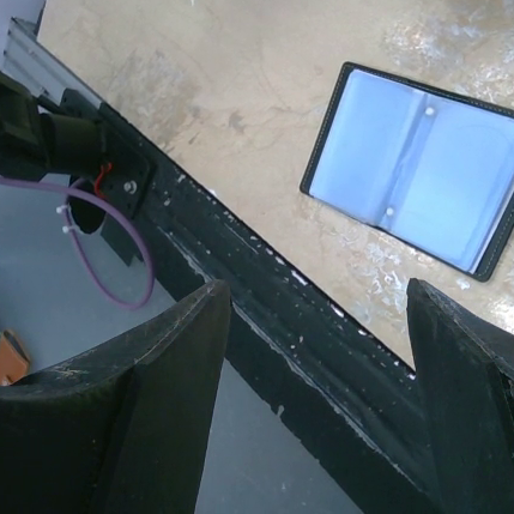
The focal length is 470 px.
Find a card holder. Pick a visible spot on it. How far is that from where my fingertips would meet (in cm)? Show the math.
Where the fingertips would meet: pixel (315, 290), depth ≈ 14.9 cm
Card holder: pixel (436, 167), depth ≈ 30.5 cm
Ahead = object depth - fingertip depth = 30.5 - 14.9 = 15.6 cm
Right of the fingertips ≈ 7.7 cm
Down from the fingertips ≈ -6.1 cm
Total distance = √(ahead² + right² + down²) = √(15.6² + 7.7² + (-6.1)²) = 18.4 cm
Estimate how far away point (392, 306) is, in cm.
33.5
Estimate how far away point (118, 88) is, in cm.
52.1
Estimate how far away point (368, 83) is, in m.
0.332
